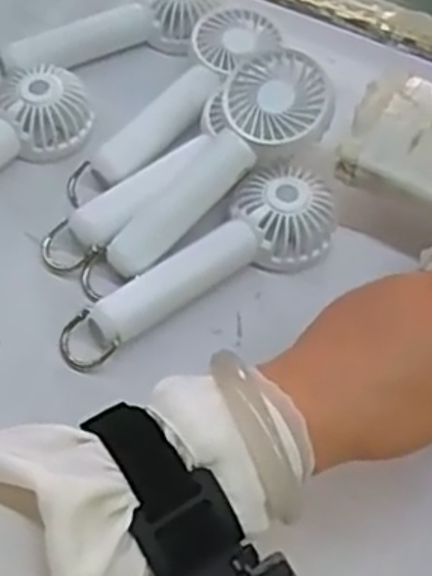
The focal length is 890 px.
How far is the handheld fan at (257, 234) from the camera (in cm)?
46.4
